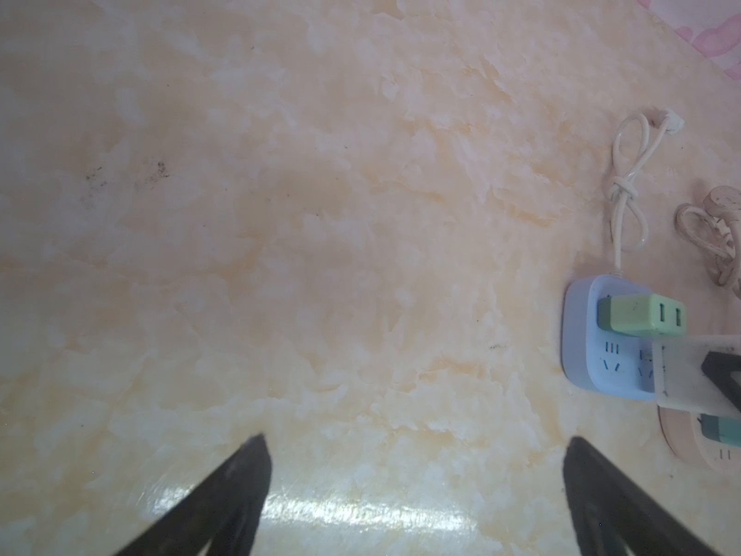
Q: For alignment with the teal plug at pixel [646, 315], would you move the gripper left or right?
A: Right
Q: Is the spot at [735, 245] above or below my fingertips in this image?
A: Above
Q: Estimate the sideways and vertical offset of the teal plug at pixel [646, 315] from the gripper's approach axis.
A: Right 17.5 cm, then down 3.9 cm
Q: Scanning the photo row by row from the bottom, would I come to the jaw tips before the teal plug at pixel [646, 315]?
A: Yes
